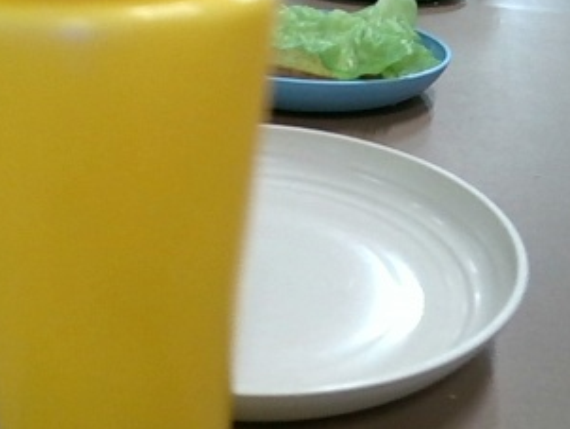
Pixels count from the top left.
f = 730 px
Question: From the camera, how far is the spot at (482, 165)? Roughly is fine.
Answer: It's about 16 in away.

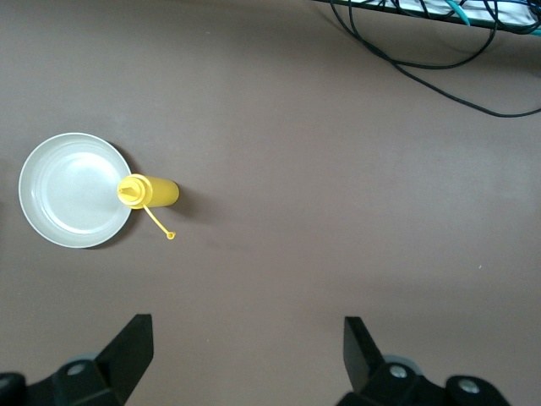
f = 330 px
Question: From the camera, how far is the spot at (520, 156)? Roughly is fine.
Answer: It's about 23 in away.

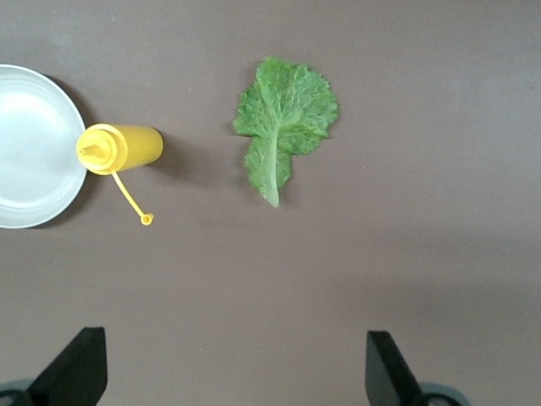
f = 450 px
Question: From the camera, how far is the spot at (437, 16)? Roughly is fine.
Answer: It's about 20 in away.

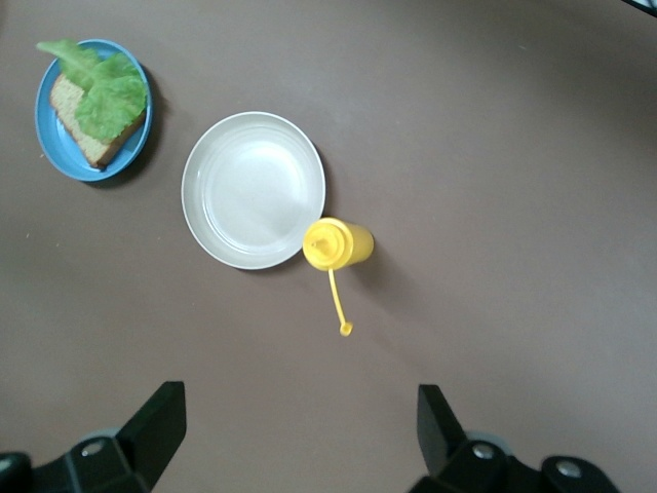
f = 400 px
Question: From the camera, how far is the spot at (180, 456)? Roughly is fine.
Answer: It's about 22 in away.

